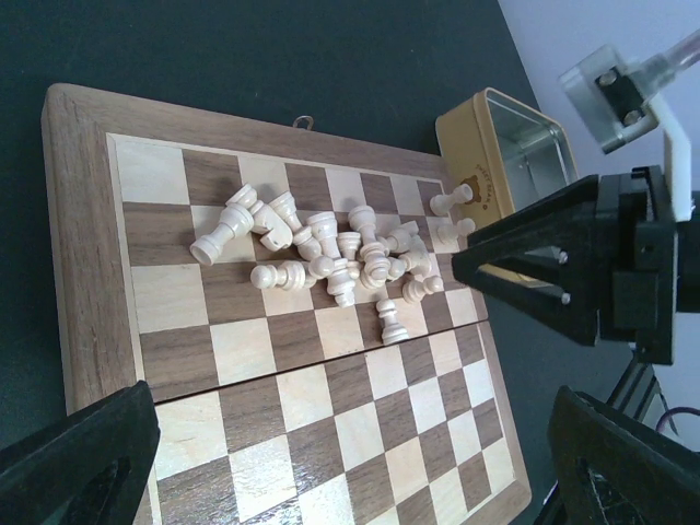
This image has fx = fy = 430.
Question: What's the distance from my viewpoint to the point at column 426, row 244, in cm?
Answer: 32.3cm

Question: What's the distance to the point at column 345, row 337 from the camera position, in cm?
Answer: 24.9cm

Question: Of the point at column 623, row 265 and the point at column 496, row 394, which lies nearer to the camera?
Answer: The point at column 623, row 265

